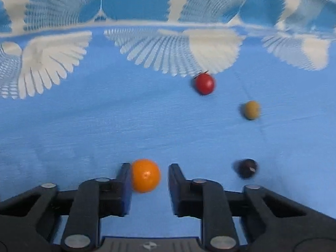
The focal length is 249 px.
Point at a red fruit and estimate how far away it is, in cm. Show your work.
Location: (205, 84)
Opposite edges: (197, 75), (212, 91)
Apparent size = sqrt((212 - 197)**2 + (91 - 75)**2) = 22 px
Physical size ~ 3.3 cm
Distance = focal length * physical size / apparent size = 249 * 3.3 / 22 = 37.3 cm
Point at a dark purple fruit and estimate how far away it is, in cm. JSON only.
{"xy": [245, 168], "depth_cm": 30.1}
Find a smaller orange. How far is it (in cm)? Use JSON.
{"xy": [146, 176], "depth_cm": 24.0}
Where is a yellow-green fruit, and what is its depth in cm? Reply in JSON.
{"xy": [250, 110], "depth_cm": 35.3}
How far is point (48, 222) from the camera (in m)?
0.077
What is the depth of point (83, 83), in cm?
35.9
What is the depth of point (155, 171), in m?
0.247
